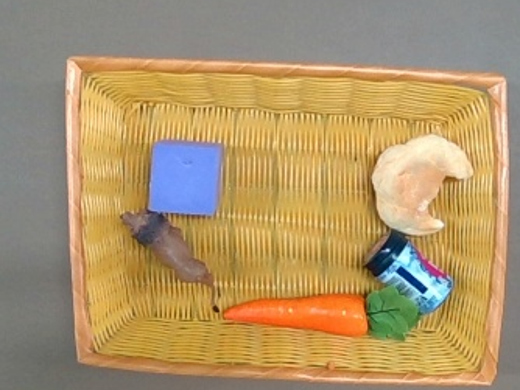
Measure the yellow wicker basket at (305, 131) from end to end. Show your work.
Real size: about 39.2 cm
Edges: (71, 213), (506, 230)
Size in pixels = sqrt((506 - 71)^2 + (230 - 213)^2) = 435 px
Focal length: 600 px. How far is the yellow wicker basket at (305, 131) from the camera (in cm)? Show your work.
Depth = focal length * real size / size in pixels = 600 * 39.2 / 435 = 54.1 cm
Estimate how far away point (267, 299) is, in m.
0.607
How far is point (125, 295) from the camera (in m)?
0.602
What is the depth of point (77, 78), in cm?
52.6
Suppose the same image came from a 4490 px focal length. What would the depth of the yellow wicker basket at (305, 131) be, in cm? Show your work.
Depth = focal length * real size / size in pixels = 4490 * 39.2 / 435 = 404.6 cm
